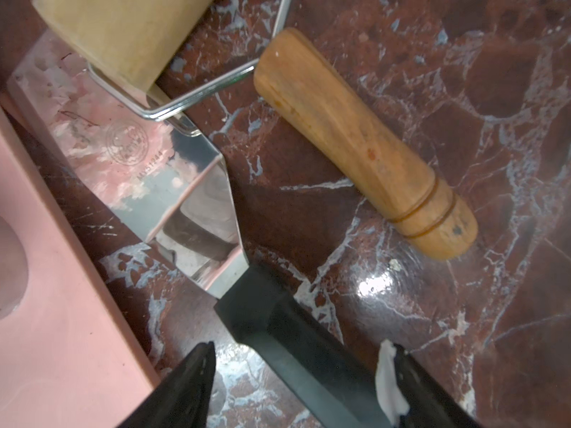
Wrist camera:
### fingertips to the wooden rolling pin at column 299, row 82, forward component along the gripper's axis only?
Approx. 45mm.

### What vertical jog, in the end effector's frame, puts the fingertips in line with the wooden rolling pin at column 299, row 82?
Up 89mm.

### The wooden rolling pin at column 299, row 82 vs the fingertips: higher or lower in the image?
Higher.

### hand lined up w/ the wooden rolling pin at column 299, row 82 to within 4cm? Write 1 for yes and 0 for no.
0

